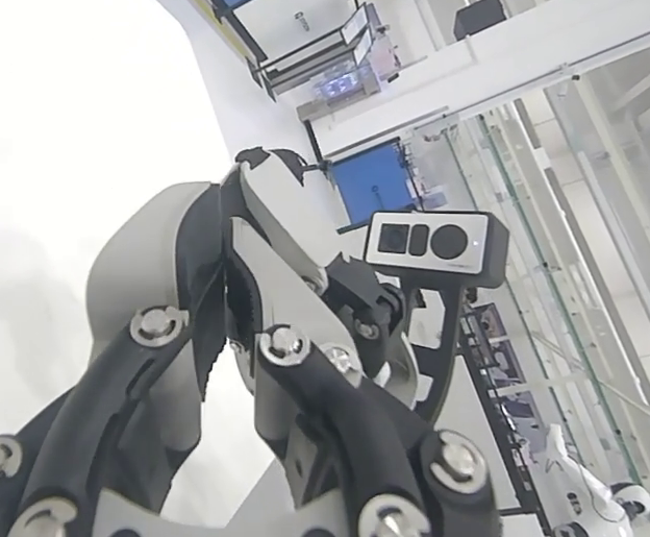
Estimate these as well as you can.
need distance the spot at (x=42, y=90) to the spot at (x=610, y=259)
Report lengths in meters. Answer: 5.170
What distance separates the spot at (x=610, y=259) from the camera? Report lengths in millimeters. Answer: 4787
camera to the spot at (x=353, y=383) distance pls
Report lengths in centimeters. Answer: 8.8
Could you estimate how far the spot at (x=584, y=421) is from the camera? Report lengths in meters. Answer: 5.145
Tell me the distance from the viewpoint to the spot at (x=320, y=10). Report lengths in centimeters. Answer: 288.2
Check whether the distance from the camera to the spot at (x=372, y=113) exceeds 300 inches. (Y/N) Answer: N
